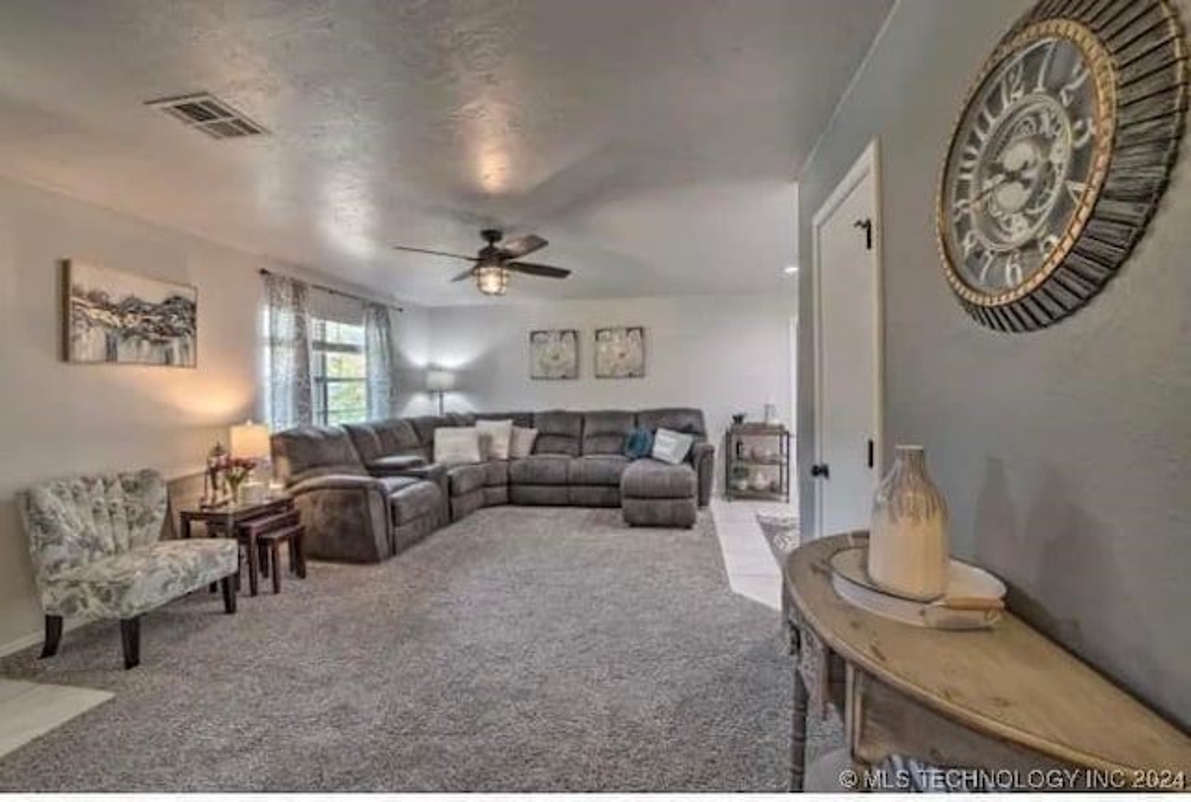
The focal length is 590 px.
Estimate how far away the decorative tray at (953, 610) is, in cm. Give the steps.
Endpoints: (830, 577), (1004, 602)
Real size ≈ 31.4 cm
Size in the image = sqrt((1004 - 830)^2 + (602 - 577)^2) = 176 px
Distance from the camera = focal length * real size / size in the image = 590 * 31.4 / 176 = 105.3 cm
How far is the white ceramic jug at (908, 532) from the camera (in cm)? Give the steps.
Endpoints: (917, 444), (905, 598)
Real size ≈ 28.2 cm
Size in the image = sqrt((917 - 905)^2 + (598 - 444)^2) = 154 px
Distance from the camera = focal length * real size / size in the image = 590 * 28.2 / 154 = 108.0 cm
